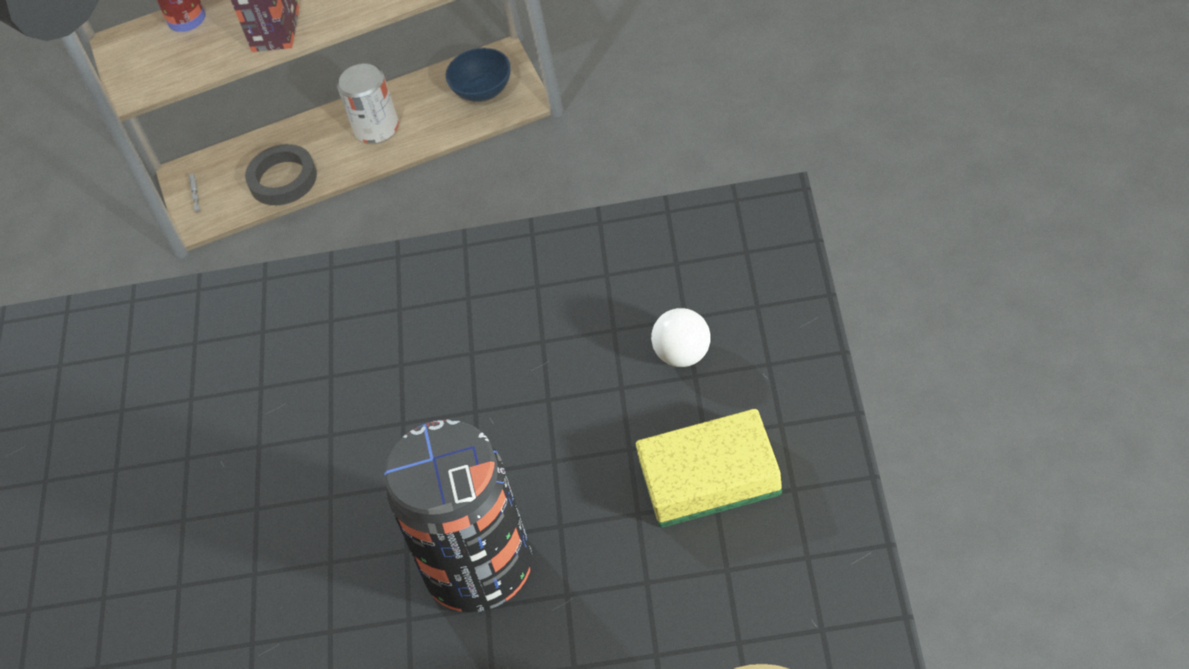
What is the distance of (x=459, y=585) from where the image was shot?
3.549 ft

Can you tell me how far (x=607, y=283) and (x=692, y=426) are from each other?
17.0 cm

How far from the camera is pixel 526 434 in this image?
1198 mm

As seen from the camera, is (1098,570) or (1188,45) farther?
(1188,45)

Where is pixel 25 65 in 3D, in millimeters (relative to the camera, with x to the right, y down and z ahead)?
(-986, -466, 2923)

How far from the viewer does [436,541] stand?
1038 mm

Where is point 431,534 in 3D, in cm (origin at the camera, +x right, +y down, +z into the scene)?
(-10.0, 12.2, 103.2)

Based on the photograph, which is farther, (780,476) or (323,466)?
(323,466)

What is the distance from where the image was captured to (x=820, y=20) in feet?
8.893

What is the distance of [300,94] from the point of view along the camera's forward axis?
2779 mm

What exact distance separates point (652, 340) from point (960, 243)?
1294mm

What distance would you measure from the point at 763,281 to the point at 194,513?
445mm

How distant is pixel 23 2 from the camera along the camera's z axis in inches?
29.41

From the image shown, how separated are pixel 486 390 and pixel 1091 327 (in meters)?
1.290

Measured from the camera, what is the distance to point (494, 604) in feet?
3.631

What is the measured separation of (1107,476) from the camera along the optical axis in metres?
2.133

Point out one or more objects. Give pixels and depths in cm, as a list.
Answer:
- jar (458, 515): 102.4 cm

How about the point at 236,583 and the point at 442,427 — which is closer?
the point at 442,427
